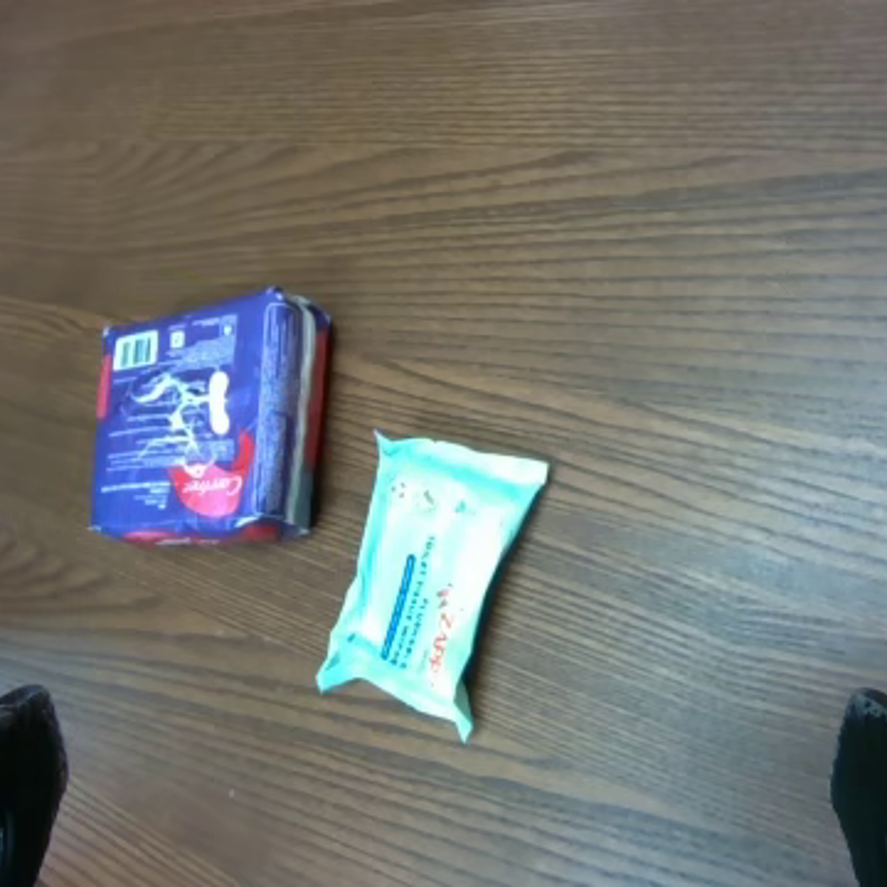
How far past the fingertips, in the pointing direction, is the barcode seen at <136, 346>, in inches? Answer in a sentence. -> The approach-axis offset between the TCP and the barcode seen at <136, 346> is 13.5 in.
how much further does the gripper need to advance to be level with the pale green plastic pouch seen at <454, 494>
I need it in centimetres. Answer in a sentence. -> Moving straight along its axis, the tool tip reaches the level of the pale green plastic pouch seen at <454, 494> after 25.2 cm.
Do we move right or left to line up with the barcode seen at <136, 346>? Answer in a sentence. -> With respect to the fingers, the barcode seen at <136, 346> is located on the left.
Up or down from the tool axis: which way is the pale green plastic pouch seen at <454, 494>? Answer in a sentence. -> For pointing at the pale green plastic pouch seen at <454, 494>, the required vertical shift in gripper coordinates is down.
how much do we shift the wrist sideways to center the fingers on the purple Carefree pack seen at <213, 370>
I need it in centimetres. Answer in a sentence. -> To line the gripper up with the purple Carefree pack seen at <213, 370>, it needs to move 11.9 cm to the left.
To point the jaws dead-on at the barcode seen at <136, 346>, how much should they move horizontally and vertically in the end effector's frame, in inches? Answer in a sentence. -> The in-plane displacement from the gripper axis to the barcode seen at <136, 346> amounts to 6.7 in to the left and 2.5 in down.
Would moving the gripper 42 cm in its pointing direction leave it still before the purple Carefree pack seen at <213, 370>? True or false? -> False.
